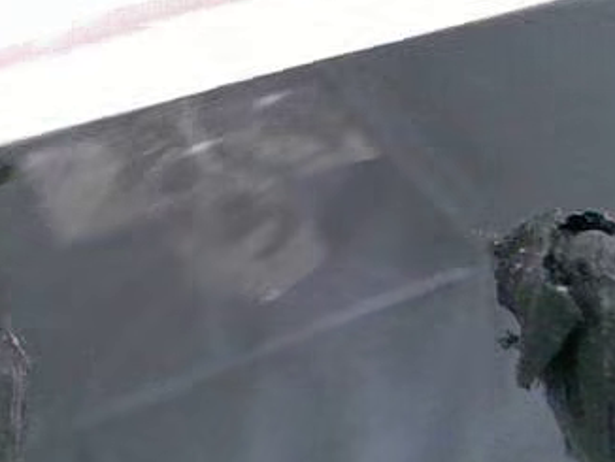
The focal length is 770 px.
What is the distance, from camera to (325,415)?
0.278m

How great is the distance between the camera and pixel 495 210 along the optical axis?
0.385 meters

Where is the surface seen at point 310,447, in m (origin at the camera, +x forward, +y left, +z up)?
(0.268, 0.000, -0.075)

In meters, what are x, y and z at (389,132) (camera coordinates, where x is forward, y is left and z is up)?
(0.402, -0.041, 0.050)

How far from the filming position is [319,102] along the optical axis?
16.04 inches

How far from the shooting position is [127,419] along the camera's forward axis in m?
0.275

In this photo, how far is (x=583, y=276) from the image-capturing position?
3.63 inches

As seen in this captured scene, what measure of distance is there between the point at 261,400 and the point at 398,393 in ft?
0.171

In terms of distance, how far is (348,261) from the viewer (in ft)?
1.086

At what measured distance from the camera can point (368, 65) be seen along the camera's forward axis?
1.439 feet

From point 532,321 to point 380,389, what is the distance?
0.671 feet

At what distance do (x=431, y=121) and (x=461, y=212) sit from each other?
0.216 ft

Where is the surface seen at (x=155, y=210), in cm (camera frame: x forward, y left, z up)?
(34.3, 6.9, 0.9)

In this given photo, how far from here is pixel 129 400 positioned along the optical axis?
0.279m

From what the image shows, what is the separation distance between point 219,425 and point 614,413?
208 millimetres

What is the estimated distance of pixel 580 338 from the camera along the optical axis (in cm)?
9.0
